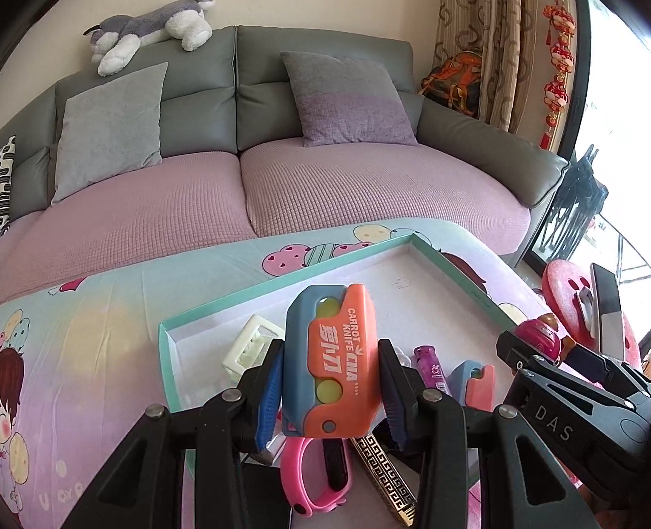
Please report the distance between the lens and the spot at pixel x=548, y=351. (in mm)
Approximately 109 mm

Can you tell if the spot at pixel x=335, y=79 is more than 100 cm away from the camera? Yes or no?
No

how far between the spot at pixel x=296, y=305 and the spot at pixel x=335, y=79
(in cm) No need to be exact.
Approximately 83 cm

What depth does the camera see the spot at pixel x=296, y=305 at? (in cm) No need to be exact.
Approximately 12 cm

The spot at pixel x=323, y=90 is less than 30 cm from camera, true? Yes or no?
No

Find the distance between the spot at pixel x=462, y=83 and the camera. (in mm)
Approximately 921 mm

